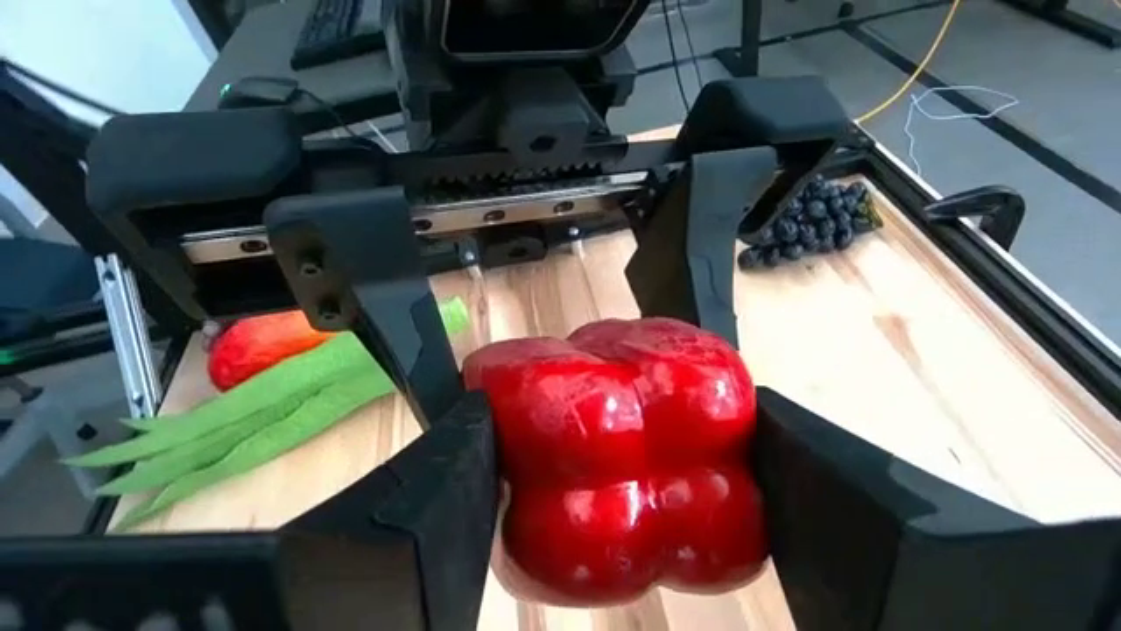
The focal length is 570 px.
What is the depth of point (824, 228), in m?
0.50
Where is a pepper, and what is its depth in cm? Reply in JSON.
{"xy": [620, 400], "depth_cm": 9.2}
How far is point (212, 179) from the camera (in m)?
0.11
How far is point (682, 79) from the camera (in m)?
2.79
